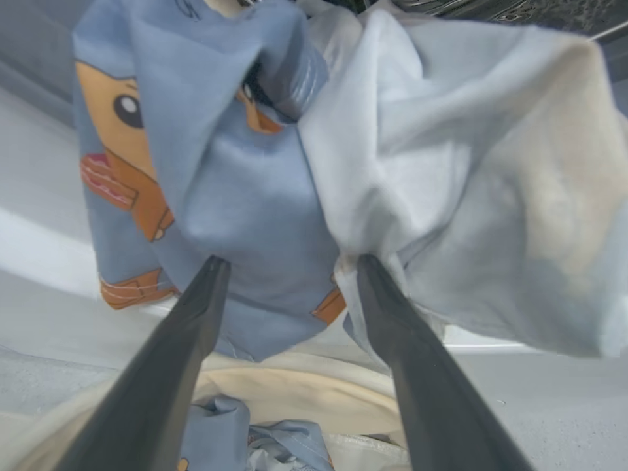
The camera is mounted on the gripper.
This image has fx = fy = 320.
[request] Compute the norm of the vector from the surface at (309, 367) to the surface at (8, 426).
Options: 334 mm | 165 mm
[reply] 165 mm
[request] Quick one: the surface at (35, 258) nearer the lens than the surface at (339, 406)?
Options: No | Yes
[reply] Yes
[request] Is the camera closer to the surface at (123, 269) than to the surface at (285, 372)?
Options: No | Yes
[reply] Yes
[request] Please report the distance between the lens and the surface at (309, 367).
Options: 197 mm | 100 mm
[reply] 197 mm
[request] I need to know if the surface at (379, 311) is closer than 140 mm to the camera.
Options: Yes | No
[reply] Yes
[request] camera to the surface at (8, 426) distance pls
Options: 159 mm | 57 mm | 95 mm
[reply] 159 mm
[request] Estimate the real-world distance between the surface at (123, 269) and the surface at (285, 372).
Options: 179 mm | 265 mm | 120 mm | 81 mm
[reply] 120 mm
